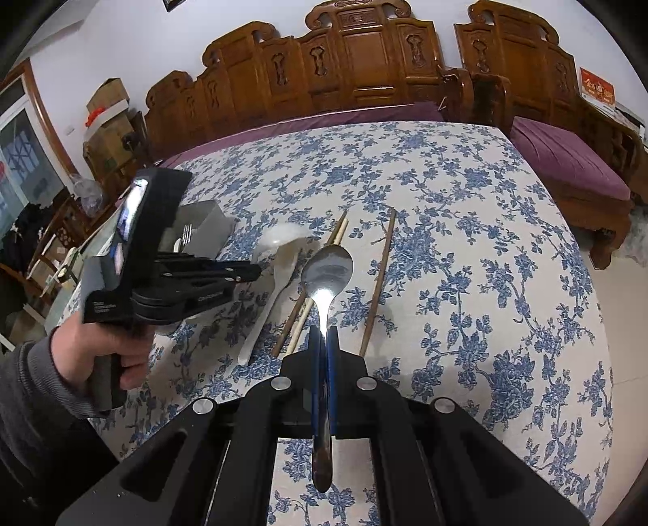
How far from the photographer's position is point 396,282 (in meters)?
0.24

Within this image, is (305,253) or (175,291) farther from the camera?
(305,253)

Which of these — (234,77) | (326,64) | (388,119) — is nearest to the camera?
(388,119)

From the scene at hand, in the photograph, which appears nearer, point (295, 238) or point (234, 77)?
point (295, 238)

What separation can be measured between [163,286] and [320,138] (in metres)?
0.52

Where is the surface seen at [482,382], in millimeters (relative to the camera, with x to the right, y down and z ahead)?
(130, 89, 159)

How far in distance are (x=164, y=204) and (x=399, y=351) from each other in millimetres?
209

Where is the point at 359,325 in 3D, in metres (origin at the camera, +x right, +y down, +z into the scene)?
(0.034, 0.048, 0.223)

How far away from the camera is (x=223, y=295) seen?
0.622 feet

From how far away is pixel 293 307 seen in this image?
254 mm

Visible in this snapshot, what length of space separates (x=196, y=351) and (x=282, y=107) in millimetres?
1312

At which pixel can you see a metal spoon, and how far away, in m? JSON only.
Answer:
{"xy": [327, 271], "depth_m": 0.140}

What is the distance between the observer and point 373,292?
0.793ft

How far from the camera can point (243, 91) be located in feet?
3.63

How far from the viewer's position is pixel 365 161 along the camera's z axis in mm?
411

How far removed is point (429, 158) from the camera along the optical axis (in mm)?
379

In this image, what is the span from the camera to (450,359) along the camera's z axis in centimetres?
18.0

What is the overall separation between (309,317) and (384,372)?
0.09 metres
